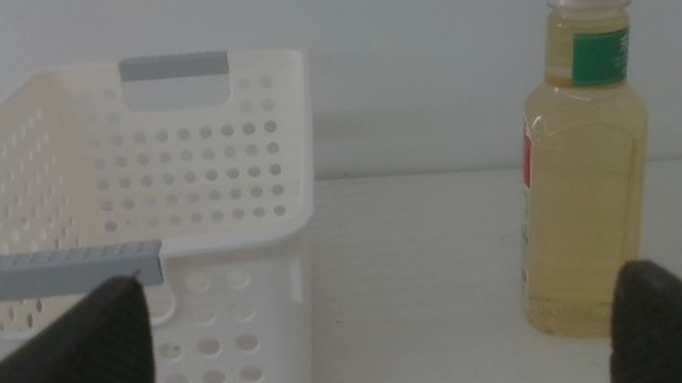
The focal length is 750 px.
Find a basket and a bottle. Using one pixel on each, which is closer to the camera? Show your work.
Basket: pixel (87, 188), depth ≈ 51.7 cm
Bottle: pixel (585, 112), depth ≈ 36.2 cm
Compare the depths: 36.2 < 51.7
Answer: bottle
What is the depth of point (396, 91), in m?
0.623
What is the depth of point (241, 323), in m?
0.278
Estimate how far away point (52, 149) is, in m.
0.481
